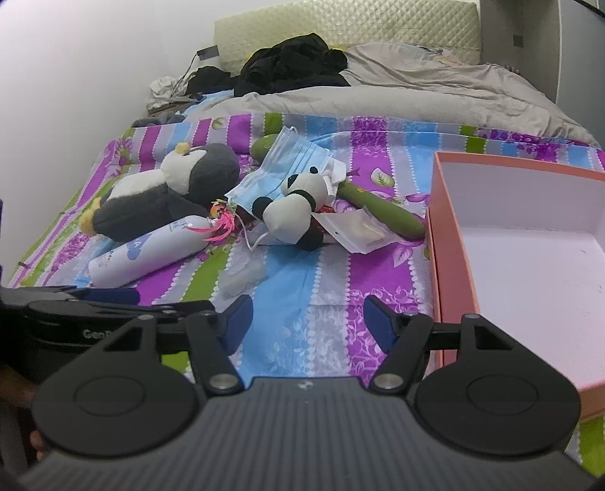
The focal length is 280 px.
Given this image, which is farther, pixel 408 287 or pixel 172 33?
pixel 172 33

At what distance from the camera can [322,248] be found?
38.2 cm

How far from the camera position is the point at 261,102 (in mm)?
686

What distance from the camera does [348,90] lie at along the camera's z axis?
68.6 cm

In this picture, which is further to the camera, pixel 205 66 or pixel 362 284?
pixel 205 66

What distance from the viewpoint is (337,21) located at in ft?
4.736

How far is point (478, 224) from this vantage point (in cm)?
36.2

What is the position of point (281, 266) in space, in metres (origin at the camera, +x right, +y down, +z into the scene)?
(-0.034, 0.045, 0.362)

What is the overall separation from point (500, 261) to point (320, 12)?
185.0 centimetres

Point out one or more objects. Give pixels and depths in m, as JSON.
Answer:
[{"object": "grey quilt", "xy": [397, 98], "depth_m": 0.606}]

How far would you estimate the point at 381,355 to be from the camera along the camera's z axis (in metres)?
0.234

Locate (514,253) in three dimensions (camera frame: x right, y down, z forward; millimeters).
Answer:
(287, 30, 312)

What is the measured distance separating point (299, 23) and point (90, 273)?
6.075ft

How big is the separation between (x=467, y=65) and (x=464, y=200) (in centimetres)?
93.9

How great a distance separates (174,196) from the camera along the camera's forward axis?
445 mm

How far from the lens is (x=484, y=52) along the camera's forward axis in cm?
135.7

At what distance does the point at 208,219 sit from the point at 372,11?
1.774 metres

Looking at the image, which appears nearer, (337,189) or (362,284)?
(362,284)
